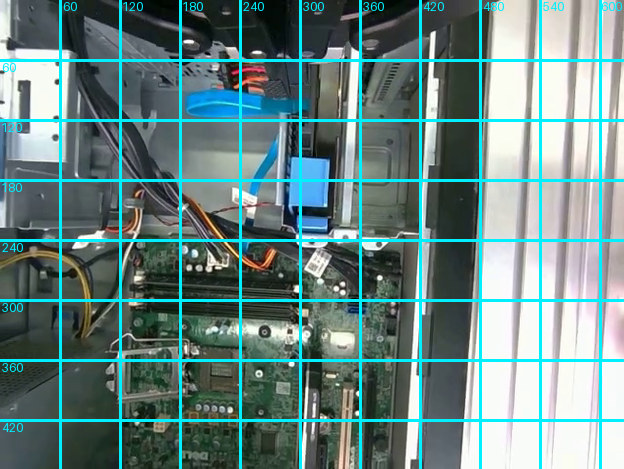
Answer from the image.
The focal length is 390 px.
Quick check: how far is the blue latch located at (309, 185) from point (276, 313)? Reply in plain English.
The distance from the blue latch located at (309, 185) to point (276, 313) is 17.1 cm.
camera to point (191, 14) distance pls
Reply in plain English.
Point (191, 14) is at a depth of 10.8 cm.
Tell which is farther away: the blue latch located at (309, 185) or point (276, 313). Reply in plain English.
Comparing how far the blue latch located at (309, 185) and point (276, 313) are from the camera, the farther is point (276, 313).
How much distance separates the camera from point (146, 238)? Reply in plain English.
Along the camera's viewing axis, point (146, 238) is 35.6 cm out.
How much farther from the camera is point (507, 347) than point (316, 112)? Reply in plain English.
Subtracting the depth of point (316, 112) from that of point (507, 347) gives 15.5 cm.
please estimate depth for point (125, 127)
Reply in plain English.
Looking through the camera, point (125, 127) is about 24.7 cm away.
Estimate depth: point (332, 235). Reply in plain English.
Point (332, 235) is at a depth of 20.9 cm.
